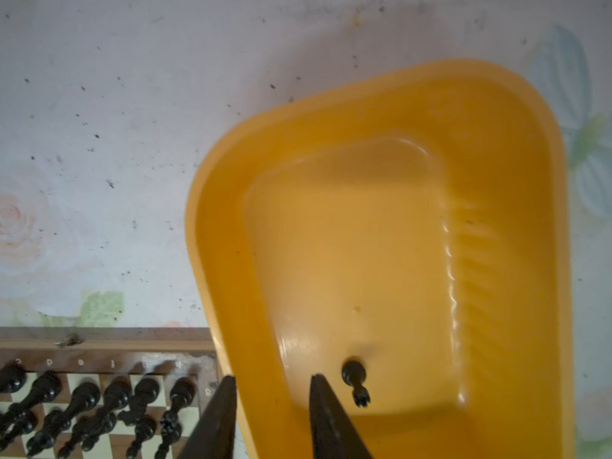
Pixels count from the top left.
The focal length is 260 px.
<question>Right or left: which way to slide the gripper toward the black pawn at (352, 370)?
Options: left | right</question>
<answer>right</answer>
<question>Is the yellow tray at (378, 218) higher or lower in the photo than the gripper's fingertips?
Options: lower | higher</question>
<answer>higher</answer>
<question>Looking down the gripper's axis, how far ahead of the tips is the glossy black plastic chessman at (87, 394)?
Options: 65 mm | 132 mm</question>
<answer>65 mm</answer>
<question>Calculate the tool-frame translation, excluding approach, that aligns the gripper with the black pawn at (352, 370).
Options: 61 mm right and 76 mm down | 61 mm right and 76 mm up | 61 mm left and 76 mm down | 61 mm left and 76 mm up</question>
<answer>61 mm right and 76 mm down</answer>
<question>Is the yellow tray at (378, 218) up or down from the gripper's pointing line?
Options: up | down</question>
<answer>up</answer>
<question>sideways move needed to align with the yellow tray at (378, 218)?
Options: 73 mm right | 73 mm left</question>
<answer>73 mm right</answer>
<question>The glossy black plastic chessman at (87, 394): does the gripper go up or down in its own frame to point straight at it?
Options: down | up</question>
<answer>down</answer>
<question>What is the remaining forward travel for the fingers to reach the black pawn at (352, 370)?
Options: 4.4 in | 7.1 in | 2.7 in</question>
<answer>2.7 in</answer>
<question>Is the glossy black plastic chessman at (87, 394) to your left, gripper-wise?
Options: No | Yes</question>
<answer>Yes</answer>
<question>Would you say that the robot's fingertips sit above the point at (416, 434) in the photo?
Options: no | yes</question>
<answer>yes</answer>
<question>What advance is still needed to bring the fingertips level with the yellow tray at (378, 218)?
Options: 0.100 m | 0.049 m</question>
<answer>0.100 m</answer>
